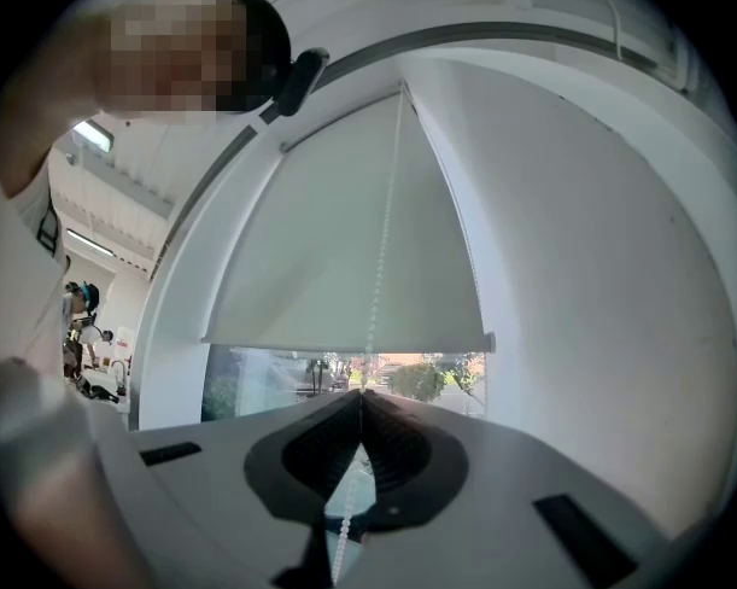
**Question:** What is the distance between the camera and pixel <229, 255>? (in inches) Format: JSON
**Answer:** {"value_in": 24.2}

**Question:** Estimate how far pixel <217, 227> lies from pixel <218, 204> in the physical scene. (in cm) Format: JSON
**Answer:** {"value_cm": 10.3}

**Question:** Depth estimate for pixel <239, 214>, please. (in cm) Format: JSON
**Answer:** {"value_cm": 66.3}

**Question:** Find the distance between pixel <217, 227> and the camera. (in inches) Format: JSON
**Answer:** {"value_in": 22.4}

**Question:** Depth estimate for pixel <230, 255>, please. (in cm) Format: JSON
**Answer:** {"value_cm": 61.2}

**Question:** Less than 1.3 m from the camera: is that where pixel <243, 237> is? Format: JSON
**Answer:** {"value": true}

